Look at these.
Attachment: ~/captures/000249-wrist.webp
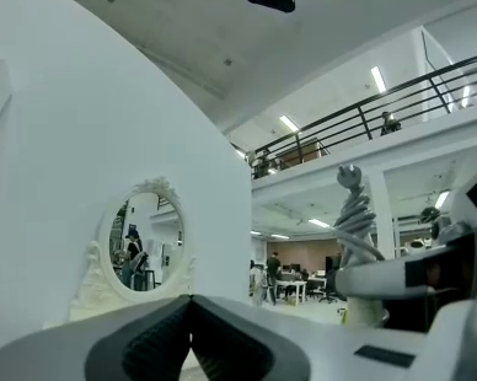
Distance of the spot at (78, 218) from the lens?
From where the picture was taken, the spot at (78, 218) is about 0.64m away.

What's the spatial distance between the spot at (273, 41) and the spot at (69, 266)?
The Euclidean distance from the spot at (273, 41) to the spot at (69, 266) measures 5.09m.

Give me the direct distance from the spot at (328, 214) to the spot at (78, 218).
The distance separating the spot at (328, 214) and the spot at (78, 218) is roughly 5.72m.

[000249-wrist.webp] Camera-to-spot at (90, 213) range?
The spot at (90, 213) is at a depth of 0.69m.

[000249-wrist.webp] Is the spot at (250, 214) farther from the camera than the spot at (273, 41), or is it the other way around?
Between the spot at (250, 214) and the spot at (273, 41), the object deeper in the scene is the spot at (273, 41).

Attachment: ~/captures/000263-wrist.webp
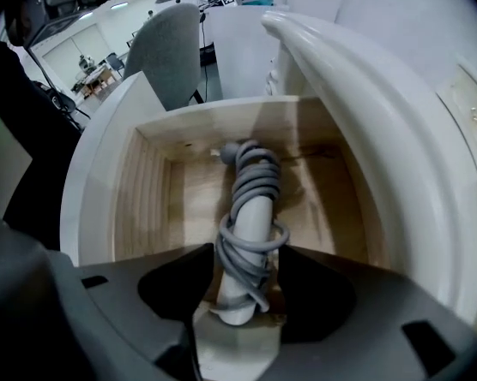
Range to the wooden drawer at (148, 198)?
The camera is separated from the wooden drawer at (148, 198) by 0.12m.

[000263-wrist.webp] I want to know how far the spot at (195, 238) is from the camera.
Measured from the camera, the spot at (195, 238) is 0.15m away.

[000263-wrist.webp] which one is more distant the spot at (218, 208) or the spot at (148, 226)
From the camera's viewpoint, the farther of the spot at (218, 208) and the spot at (148, 226) is the spot at (218, 208).

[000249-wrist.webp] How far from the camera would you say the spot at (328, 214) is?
Relative to the camera, the spot at (328, 214) sits at a depth of 5.27m.

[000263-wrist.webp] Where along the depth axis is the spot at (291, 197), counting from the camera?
The depth at the spot at (291, 197) is 0.14m.

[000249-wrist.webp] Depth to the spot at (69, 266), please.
The depth of the spot at (69, 266) is 0.56m.

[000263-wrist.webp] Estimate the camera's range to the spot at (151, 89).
The photo places the spot at (151, 89) at a depth of 0.13m.

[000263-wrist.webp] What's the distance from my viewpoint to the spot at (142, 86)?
From where the picture was taken, the spot at (142, 86) is about 0.11m away.

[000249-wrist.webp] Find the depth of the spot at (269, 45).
Relative to the camera, the spot at (269, 45) sits at a depth of 3.78m.

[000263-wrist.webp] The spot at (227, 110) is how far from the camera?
The distance from the camera to the spot at (227, 110) is 0.10m.

